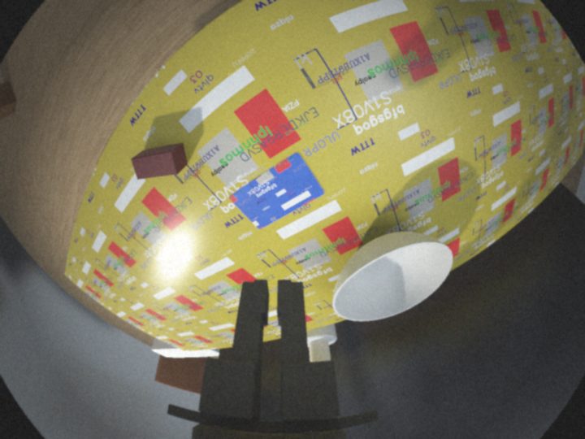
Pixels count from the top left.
Compute the depth of the block at column 160, row 161 in camera coordinates. (in centimetres) No need to be exact. 15 cm
Estimate how far from the lens the card at column 277, row 192 is. (in centimetres) No need to be exact. 21 cm
The card at column 277, row 192 from the bowl at column 391, row 276, distance (centimetres)? No need to be exact. 23 cm
Compare the depth of the bowl at column 391, row 276 and pixel column 206, row 205; which is closer to the camera? pixel column 206, row 205
